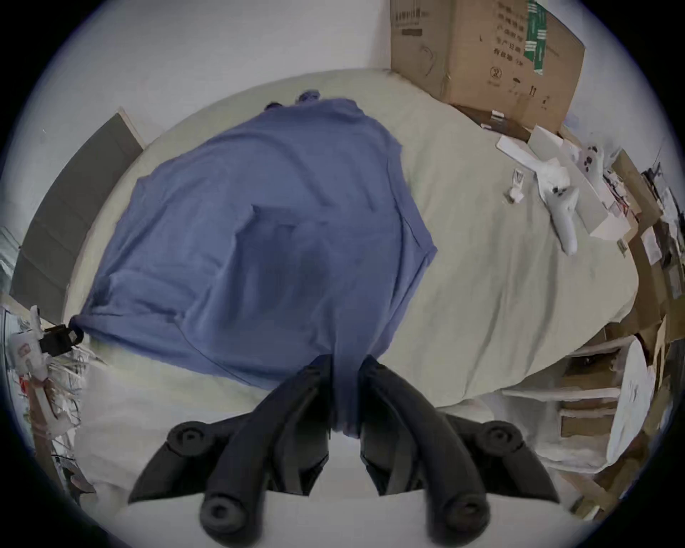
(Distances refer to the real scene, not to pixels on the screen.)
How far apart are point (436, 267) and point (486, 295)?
57mm

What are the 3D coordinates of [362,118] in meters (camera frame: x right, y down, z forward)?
(0.033, -0.257, 0.268)

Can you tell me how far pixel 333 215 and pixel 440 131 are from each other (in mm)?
284

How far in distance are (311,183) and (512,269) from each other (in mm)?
247

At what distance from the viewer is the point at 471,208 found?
0.659 feet

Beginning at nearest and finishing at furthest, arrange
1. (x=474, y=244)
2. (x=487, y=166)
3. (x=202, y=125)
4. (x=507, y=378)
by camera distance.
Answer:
1. (x=507, y=378)
2. (x=474, y=244)
3. (x=487, y=166)
4. (x=202, y=125)

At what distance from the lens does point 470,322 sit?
0.151 m

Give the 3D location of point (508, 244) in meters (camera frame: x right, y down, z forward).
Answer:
(0.188, -0.034, 0.178)

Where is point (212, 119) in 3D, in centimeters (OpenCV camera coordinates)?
(-45.4, -54.1, 46.9)

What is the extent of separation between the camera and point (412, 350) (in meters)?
0.147

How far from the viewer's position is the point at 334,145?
252 millimetres

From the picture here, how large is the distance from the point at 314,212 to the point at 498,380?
24.5 centimetres

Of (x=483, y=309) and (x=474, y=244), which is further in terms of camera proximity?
(x=474, y=244)

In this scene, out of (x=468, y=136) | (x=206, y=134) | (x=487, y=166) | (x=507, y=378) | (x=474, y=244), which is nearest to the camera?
(x=507, y=378)

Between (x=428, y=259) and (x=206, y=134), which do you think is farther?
(x=206, y=134)

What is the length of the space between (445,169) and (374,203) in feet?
0.418

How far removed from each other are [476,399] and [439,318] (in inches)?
3.33

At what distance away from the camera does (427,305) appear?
0.161 meters

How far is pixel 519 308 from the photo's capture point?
14.9cm

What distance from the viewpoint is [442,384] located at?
0.440 feet

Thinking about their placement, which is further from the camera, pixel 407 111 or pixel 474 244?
pixel 407 111

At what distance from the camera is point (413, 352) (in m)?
0.146

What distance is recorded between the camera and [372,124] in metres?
0.264
